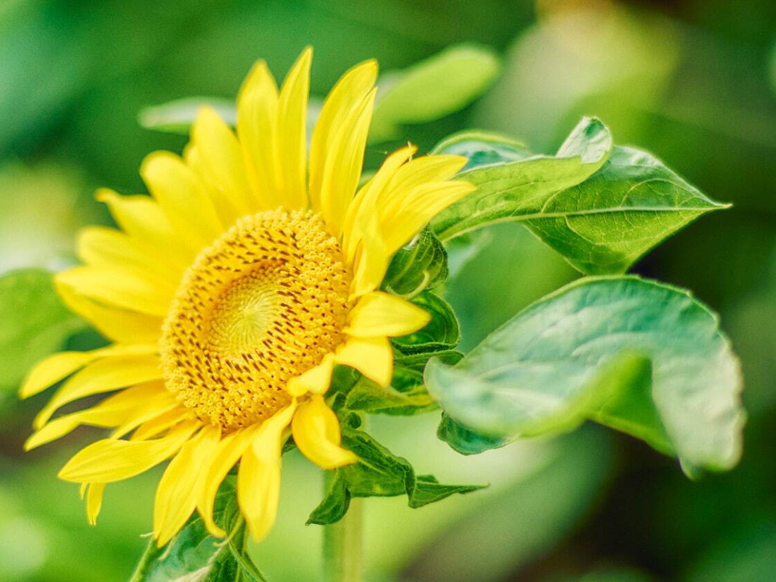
### For this image, determine the depth of the sunflower center disc at (254, 316). In centimeters, please. Return JSON.
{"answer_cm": 44.1}

### For this image, determine the depth of the sunflower at (240, 298). In centimeters, please. Return JSON.
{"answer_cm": 45.5}

### For this image, determine the depth of pixel (232, 274). In centimeters, please. Return JSON.
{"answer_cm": 44.6}

### For this image, determine the depth of pixel (700, 414). In centimeters, please. Return JSON.
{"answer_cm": 32.2}

### For this image, determine the depth of pixel (211, 199). In centimeters, please. Return JSON.
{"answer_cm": 44.5}

### For this image, determine the depth of pixel (239, 189). In centimeters, please. Return JSON.
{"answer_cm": 43.8}

### What distance separates the sunflower at (240, 298) from the sunflower center disc at (254, 316) (centimeters)? Return JSON.
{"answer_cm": 1.6}

### How far does pixel (232, 274) sit from pixel (239, 189) (centimeters)? Return JSON.
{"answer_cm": 2.7}

